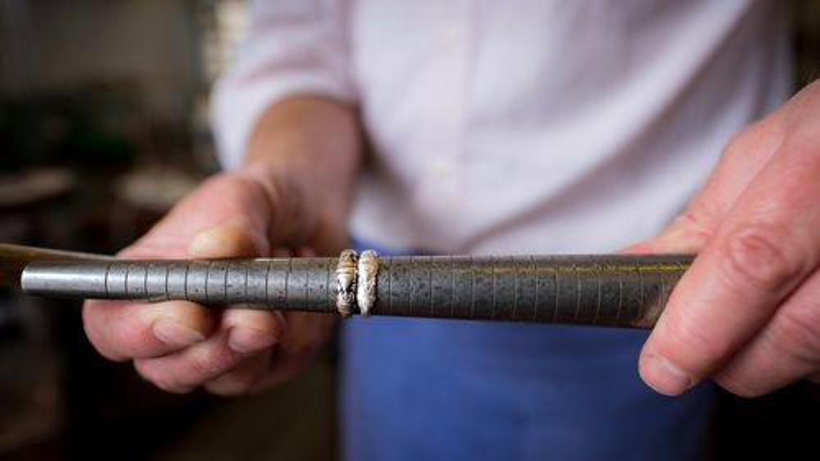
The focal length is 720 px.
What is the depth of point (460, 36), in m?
0.373
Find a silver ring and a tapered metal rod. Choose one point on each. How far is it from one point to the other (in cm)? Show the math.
Silver ring: at (346, 282), depth ~ 25.0 cm
Tapered metal rod: at (396, 284), depth ~ 24.9 cm
Offset across the image ~ 1.7 cm
Depth offset = 25.0 - 24.9 = 0.1 cm
Distance = sqrt(offset across the image**2 + depth offset**2) = sqrt(1.7**2 + 0.1**2) = 1.7 cm
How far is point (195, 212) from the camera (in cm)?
29.9
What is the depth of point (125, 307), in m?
0.275
